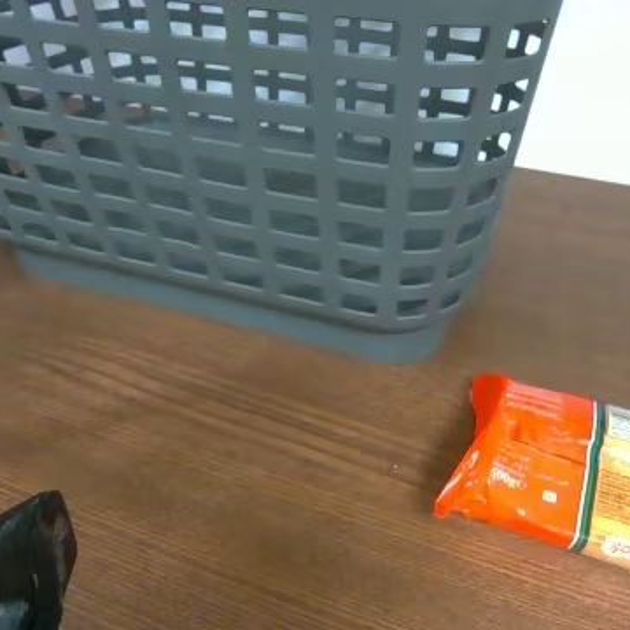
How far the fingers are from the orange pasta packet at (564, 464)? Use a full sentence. The orange pasta packet at (564, 464) sits 190mm from the gripper's fingertips.
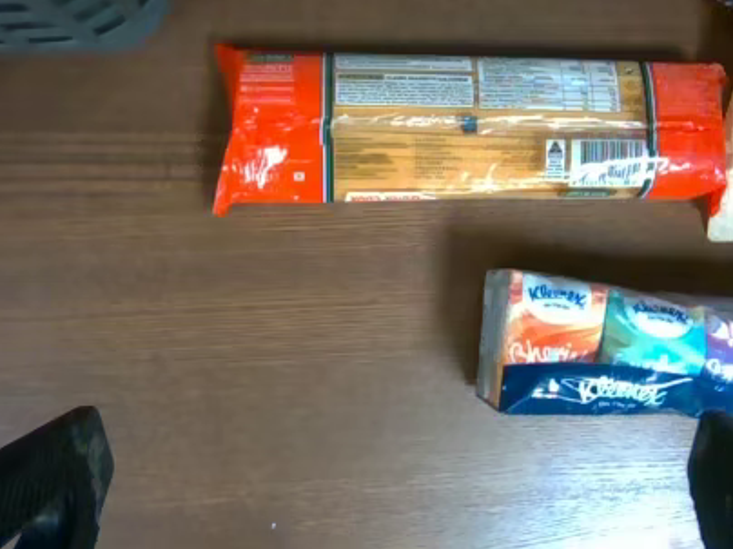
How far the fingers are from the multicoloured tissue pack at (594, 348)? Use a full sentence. The multicoloured tissue pack at (594, 348) sits 221mm from the gripper's fingertips.
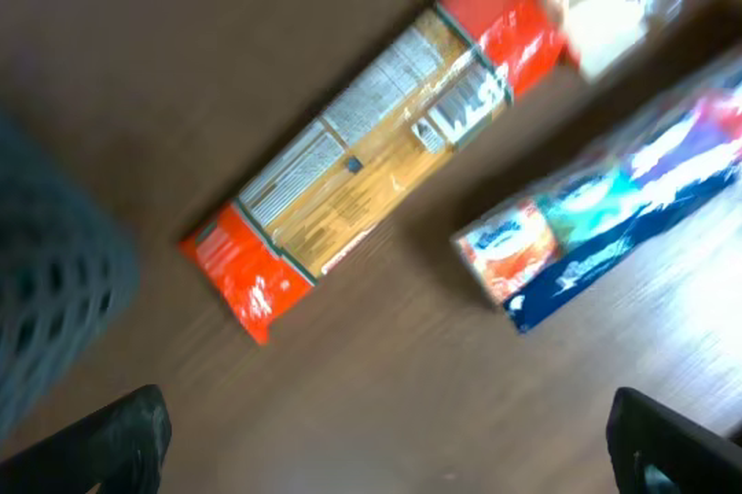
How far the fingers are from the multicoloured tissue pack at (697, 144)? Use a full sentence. The multicoloured tissue pack at (697, 144) sits 248mm from the gripper's fingertips.
